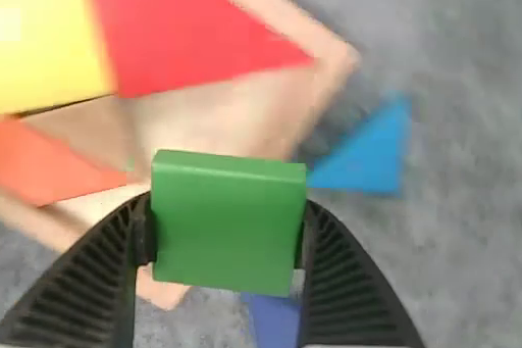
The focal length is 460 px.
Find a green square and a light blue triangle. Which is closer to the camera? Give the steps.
Green square: pixel (228, 212), depth ≈ 11.5 cm
Light blue triangle: pixel (366, 164), depth ≈ 17.2 cm
Comparison: 11.5 < 17.2
Answer: green square
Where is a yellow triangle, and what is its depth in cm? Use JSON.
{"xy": [29, 51], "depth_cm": 15.7}
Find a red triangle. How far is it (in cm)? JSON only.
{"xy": [173, 34], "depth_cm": 15.6}
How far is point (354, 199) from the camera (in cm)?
18.3
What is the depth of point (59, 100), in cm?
16.2
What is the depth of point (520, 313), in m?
0.198
